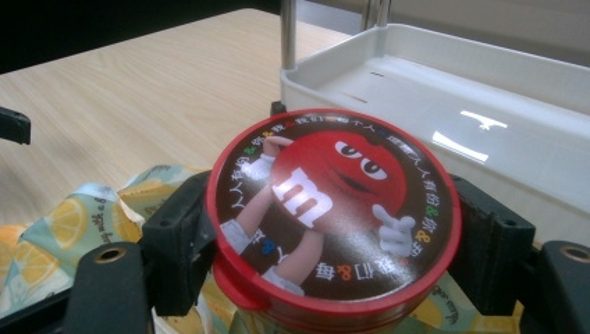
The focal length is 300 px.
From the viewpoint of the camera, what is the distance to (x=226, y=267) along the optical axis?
0.069 meters

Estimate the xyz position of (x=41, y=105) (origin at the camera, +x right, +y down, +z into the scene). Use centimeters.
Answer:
(-30.2, -7.5, 35.9)

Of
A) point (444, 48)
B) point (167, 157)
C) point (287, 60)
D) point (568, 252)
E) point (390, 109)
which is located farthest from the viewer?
point (444, 48)

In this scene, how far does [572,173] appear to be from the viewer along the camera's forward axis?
0.255 m

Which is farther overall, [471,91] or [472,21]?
[472,21]

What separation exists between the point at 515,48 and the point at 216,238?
6.898 ft

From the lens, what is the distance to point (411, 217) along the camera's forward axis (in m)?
0.076

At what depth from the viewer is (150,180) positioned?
0.184 meters

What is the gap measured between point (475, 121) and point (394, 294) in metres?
0.306

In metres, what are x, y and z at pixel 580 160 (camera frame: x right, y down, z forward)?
(0.255, -0.006, 0.266)

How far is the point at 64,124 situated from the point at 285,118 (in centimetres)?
34.4

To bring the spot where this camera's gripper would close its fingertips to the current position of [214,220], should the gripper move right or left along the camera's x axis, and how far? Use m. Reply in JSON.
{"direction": "left", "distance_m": 0.028}

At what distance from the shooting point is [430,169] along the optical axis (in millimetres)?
88

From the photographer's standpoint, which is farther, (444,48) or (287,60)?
(444,48)

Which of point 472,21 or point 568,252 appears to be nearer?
point 568,252

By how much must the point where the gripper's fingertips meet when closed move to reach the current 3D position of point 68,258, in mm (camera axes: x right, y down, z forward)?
(-130, 40, 49)

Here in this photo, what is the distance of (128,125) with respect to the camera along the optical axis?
0.332 m

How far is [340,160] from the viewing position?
0.087 metres

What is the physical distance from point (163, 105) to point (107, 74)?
0.130 m

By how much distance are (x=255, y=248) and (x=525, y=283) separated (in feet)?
0.203

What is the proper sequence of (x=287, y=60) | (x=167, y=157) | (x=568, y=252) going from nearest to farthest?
(x=568, y=252) < (x=287, y=60) < (x=167, y=157)

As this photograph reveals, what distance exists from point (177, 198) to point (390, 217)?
55 mm

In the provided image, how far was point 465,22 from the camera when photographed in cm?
168.1

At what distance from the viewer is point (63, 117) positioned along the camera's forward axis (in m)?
0.341

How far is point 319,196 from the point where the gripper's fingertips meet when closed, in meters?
0.034

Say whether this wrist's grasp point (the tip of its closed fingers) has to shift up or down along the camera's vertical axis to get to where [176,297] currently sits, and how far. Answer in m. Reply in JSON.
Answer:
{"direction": "down", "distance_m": 0.021}

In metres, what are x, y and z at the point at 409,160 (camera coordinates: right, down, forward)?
(0.034, -0.002, 0.089)
